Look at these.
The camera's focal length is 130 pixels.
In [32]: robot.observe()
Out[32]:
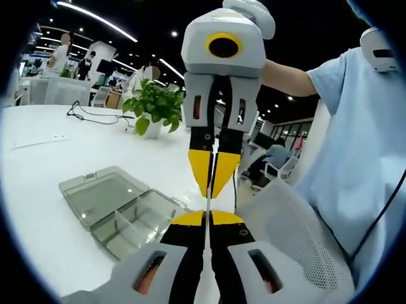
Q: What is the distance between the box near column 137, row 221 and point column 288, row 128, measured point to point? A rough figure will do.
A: That's roughly 5763 mm.
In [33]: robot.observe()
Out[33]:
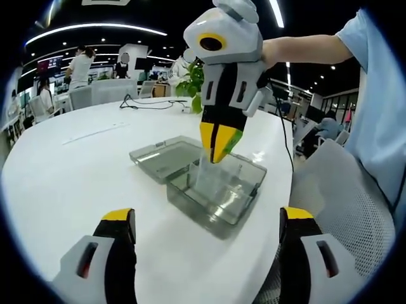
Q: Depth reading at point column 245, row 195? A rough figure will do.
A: Maybe 169 mm.
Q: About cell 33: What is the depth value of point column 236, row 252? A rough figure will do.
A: I'd say 137 mm.
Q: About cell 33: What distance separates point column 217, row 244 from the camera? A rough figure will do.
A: I'd estimate 147 mm.
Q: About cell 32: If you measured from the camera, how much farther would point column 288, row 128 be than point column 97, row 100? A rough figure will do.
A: It's 2759 mm deeper.
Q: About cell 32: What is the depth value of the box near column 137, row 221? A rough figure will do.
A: Somewhere near 192 mm.
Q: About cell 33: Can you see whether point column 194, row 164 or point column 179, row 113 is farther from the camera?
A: Point column 179, row 113 lies farther out.
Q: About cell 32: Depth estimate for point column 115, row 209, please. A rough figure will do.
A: 164 mm, roughly.
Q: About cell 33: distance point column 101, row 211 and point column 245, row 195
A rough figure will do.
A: 217 mm
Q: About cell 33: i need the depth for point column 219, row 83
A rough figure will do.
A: Depth: 148 mm.
